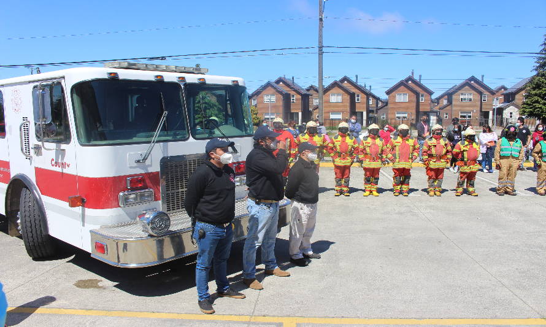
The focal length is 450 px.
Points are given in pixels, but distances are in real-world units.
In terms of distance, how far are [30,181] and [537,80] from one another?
34.6 metres

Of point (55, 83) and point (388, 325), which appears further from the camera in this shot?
point (55, 83)

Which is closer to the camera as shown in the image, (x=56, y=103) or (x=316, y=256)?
(x=56, y=103)

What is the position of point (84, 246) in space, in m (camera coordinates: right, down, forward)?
(-2.18, 0.96, 5.22)

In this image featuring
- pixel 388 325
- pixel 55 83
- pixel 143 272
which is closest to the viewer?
pixel 388 325

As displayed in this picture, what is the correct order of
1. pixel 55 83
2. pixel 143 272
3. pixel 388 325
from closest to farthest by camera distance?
pixel 388 325
pixel 55 83
pixel 143 272

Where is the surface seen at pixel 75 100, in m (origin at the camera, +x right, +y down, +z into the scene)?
(-2.20, -0.70, 5.03)

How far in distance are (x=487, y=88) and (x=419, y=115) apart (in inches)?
436

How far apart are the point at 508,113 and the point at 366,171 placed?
186 feet

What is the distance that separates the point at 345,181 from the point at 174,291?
6.31 meters

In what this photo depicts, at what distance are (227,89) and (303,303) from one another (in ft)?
10.4

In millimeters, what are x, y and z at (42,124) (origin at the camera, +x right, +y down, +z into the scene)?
(-2769, -472, 5438)

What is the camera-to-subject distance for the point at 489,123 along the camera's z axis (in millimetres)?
57125

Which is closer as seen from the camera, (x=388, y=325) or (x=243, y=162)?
(x=388, y=325)

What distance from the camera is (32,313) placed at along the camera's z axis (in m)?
4.76

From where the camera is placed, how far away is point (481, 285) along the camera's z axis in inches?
211

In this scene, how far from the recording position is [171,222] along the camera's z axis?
534 cm

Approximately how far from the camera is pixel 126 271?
20.2 ft

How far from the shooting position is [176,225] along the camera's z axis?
5211mm

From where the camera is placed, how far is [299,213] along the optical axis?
235 inches

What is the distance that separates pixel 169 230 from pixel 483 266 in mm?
4143

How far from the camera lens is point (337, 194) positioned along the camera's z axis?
10961 millimetres

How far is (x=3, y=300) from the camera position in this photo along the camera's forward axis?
9.33 feet
